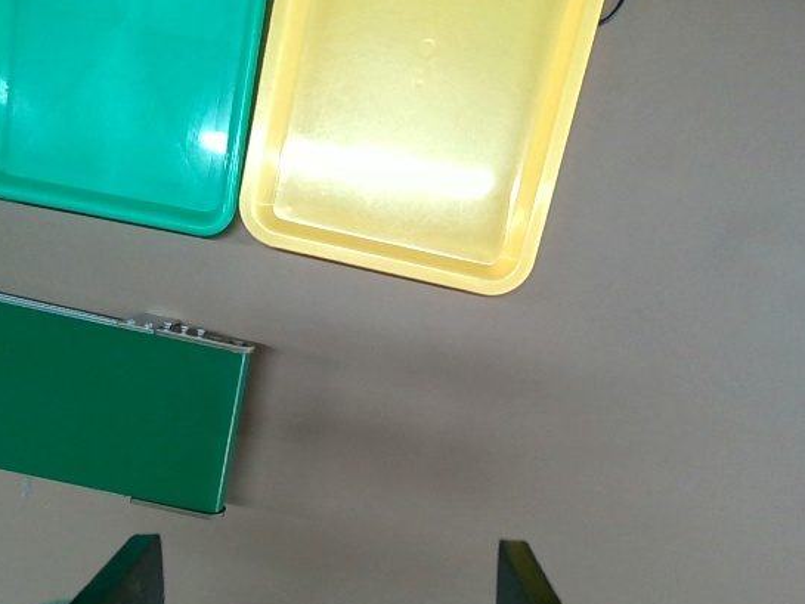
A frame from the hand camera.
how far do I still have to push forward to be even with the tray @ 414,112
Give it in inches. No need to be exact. 15
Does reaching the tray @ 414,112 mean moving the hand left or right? right
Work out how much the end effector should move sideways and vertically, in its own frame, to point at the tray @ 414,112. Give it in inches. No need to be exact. 2 to the right, then 9 up
